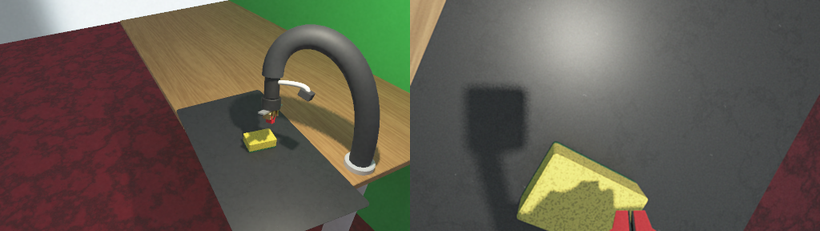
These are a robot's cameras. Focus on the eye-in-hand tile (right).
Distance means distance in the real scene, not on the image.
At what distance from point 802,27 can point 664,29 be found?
172 millimetres

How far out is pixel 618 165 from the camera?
0.867ft

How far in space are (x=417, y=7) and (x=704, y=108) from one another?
280 millimetres

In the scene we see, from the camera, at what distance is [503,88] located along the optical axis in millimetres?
222

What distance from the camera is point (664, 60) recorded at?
0.831 feet

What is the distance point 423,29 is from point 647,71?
0.646 ft

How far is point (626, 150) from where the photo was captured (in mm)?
263

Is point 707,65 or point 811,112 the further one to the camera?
point 811,112

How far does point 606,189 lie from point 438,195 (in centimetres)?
15.4

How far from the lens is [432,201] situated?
22.7cm

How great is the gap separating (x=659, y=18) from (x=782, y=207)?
1787mm

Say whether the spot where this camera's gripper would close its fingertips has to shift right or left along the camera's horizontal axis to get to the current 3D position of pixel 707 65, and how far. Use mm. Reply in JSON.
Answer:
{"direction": "right", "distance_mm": 92}

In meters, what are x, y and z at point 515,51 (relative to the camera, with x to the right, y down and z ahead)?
(-0.088, -0.057, 0.219)

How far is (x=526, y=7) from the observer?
21.4 centimetres

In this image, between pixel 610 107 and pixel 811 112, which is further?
pixel 811 112

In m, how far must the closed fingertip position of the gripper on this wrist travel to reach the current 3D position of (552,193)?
0.102

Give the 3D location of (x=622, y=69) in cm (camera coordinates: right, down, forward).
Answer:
(0.7, -4.5, 24.5)

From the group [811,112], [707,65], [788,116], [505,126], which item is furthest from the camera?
[811,112]

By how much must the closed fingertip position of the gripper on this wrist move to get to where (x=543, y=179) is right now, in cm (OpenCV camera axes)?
(-6.7, -0.6, 7.7)

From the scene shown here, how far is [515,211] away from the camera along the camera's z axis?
248mm

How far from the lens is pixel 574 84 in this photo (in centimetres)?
23.7

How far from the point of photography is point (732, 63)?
273 mm

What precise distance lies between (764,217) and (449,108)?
1.817 meters

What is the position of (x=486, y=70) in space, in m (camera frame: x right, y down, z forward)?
(-0.112, -0.039, 0.216)

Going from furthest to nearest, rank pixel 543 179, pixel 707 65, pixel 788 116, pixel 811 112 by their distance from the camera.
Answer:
pixel 811 112 > pixel 788 116 > pixel 707 65 > pixel 543 179

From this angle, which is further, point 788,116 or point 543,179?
point 788,116
